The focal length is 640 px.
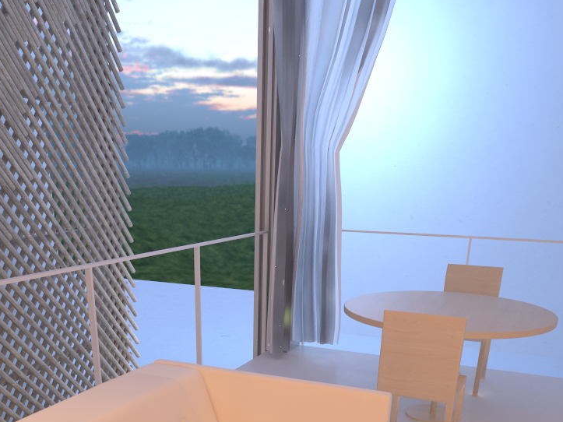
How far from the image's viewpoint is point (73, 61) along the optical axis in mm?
4568

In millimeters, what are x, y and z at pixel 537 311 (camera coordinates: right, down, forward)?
(758, 288, 1953)

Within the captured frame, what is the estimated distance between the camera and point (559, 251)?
8.12 m

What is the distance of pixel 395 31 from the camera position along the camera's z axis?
8.82 meters

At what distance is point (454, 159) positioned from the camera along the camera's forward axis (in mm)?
8573

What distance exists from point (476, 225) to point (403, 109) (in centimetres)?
164

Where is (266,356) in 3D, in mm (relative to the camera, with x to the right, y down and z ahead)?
(-58, 572, 2649)

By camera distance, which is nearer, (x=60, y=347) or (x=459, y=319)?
(x=459, y=319)

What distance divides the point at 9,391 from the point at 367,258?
6.02 metres

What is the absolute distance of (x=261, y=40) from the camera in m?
2.70

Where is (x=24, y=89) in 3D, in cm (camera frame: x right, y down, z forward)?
(-142, -63, 398)

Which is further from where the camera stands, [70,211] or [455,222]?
[455,222]

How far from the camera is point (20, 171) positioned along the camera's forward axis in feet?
12.7

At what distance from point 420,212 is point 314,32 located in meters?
6.31

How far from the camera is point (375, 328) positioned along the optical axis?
897 centimetres

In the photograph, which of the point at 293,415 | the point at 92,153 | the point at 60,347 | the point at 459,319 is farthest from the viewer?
the point at 92,153

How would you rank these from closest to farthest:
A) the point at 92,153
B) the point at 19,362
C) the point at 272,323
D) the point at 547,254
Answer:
the point at 272,323, the point at 19,362, the point at 92,153, the point at 547,254

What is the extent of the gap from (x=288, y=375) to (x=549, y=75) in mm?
6767

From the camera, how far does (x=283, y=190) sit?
2.57 metres

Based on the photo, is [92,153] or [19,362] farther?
[92,153]

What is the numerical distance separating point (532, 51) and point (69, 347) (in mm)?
6282

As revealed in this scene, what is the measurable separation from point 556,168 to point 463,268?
625cm

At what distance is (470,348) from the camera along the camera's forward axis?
849 cm
